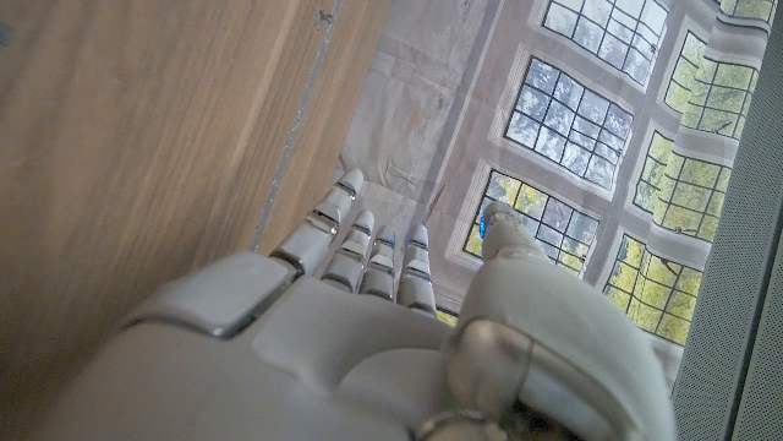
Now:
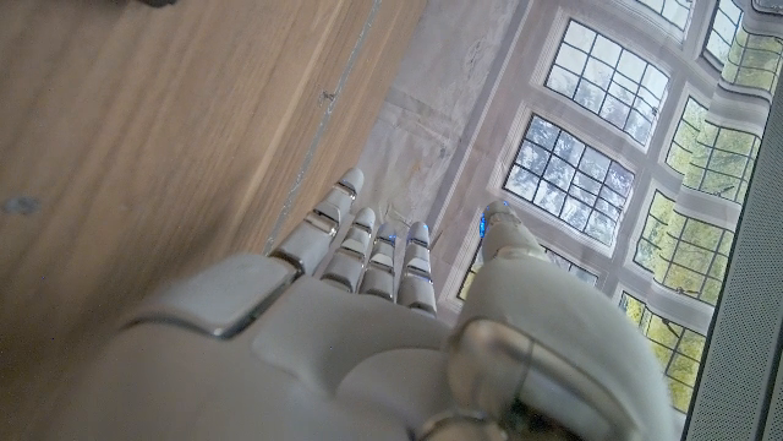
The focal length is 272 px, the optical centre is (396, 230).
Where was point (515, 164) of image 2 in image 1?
[516, 111]
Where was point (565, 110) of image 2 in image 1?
[564, 51]
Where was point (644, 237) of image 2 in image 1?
[643, 178]
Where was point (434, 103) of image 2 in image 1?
[429, 50]
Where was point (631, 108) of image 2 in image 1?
[630, 46]
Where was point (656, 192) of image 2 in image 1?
[654, 133]
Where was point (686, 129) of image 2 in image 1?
[685, 66]
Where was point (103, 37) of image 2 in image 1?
out of view
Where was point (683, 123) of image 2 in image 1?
[682, 59]
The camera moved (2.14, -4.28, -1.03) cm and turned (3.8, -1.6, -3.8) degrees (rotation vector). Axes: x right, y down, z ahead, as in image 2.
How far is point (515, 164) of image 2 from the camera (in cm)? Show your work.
Same point in image 1: (516, 111)
Lens distortion: small, but non-square pixels can throw off triangulation
Estimated depth ≈ 56.1 cm
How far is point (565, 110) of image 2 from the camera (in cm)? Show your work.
Same point in image 1: (564, 51)
Lens distortion: small, but non-square pixels can throw off triangulation
Estimated depth ≈ 57.7 cm
